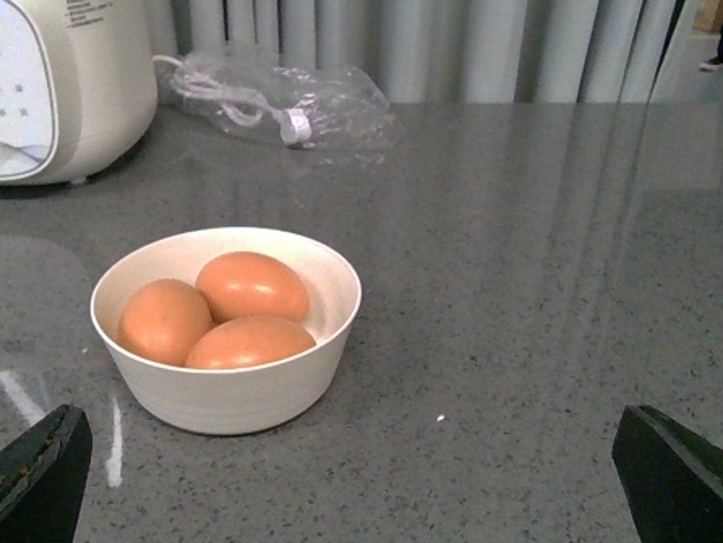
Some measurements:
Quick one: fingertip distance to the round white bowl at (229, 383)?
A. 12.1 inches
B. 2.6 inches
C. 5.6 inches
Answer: C
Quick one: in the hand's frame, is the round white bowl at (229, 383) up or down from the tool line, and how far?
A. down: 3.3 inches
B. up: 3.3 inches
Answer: A
